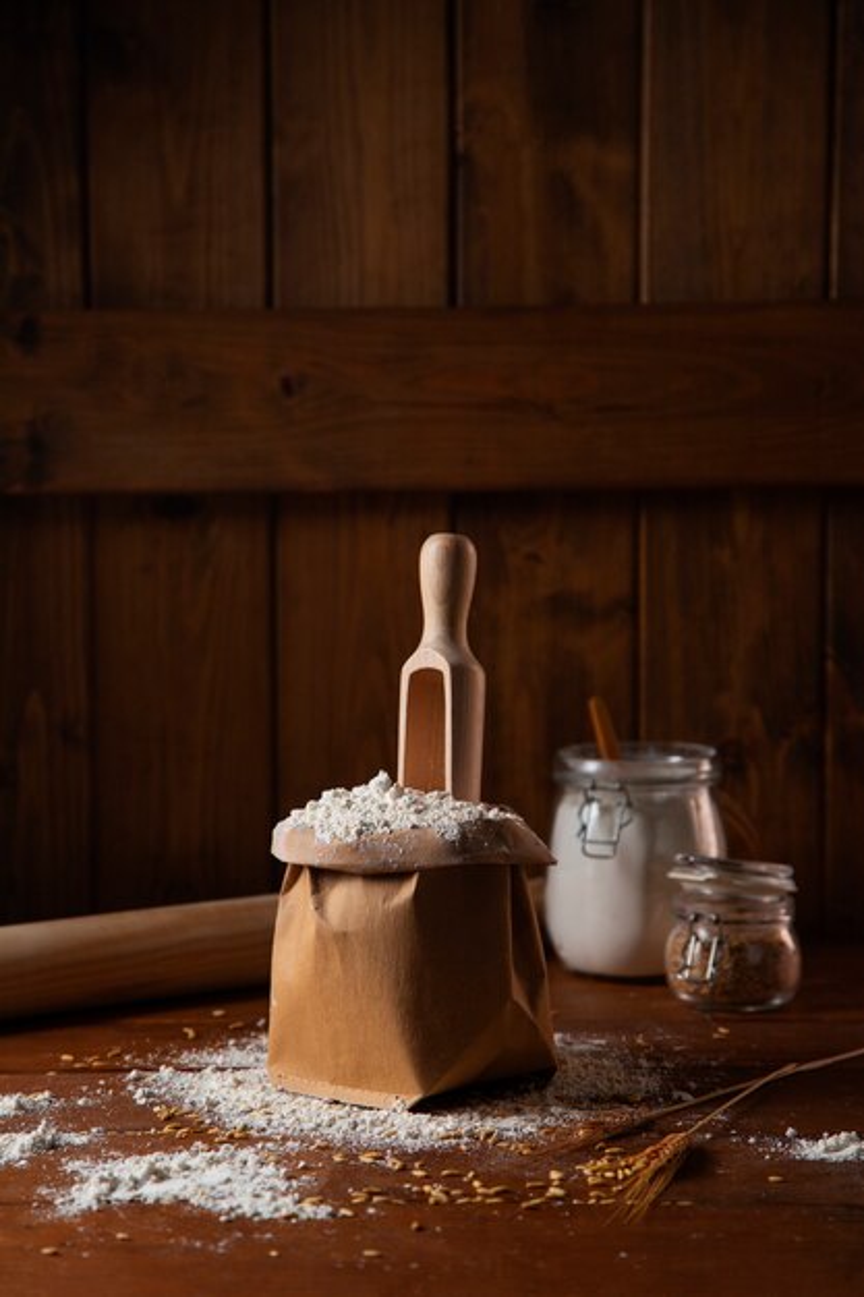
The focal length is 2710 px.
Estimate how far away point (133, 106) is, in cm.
171.9
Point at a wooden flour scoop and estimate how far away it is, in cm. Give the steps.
Position in the image: (444, 678)
Endpoints: (440, 788), (448, 533)
Size in the image = sqrt((448 - 440)**2 + (788 - 533)**2) = 255 px
Actual size ~ 13.1 cm
Distance = focal length * actual size / size in the image = 2710 * 13.1 / 255 = 139.2 cm
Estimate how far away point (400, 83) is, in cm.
172.2
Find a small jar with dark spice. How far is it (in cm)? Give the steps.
Position in the image: (732, 935)
Endpoints: (722, 858), (740, 1010)
Size in the image = sqrt((740 - 722)**2 + (1010 - 858)**2) = 153 px
Actual size ~ 8.6 cm
Distance = focal length * actual size / size in the image = 2710 * 8.6 / 153 = 152.3 cm
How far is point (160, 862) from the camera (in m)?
1.762
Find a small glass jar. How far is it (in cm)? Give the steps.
Position in the image: (624, 852)
Endpoints: (587, 972), (657, 744)
Size in the image = sqrt((657 - 587)**2 + (972 - 744)**2) = 239 px
Actual size ~ 14.1 cm
Distance = focal length * actual size / size in the image = 2710 * 14.1 / 239 = 159.9 cm
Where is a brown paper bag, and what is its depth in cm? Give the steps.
Position in the image: (409, 966)
Endpoints: (268, 1061), (550, 860)
Size in the image = sqrt((550 - 268)**2 + (1061 - 860)**2) = 346 px
Actual size ~ 17.1 cm
Distance = focal length * actual size / size in the image = 2710 * 17.1 / 346 = 133.9 cm
